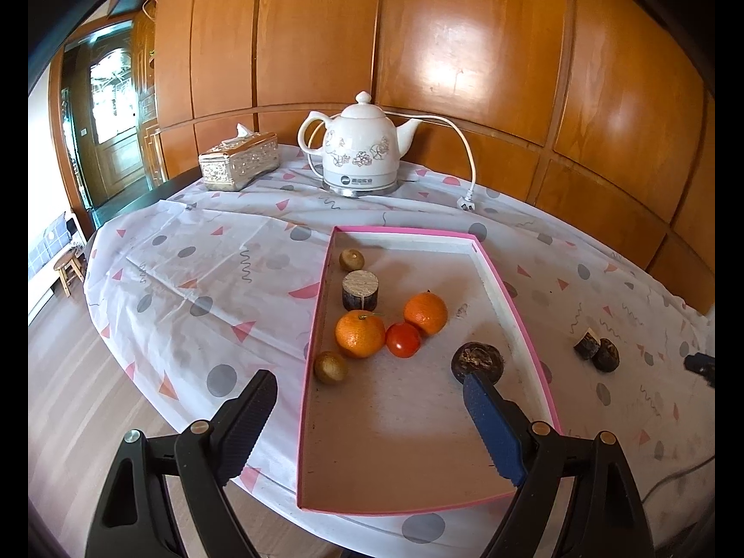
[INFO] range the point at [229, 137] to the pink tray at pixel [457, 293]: 872mm
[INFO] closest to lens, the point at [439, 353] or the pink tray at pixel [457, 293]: the point at [439, 353]
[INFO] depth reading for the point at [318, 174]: 511mm
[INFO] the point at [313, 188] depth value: 478mm
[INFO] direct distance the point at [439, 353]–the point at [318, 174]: 457mm
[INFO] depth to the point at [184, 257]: 317mm
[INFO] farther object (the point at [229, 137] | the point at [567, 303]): the point at [229, 137]
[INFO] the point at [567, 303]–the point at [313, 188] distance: 486mm
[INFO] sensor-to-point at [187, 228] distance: 378mm
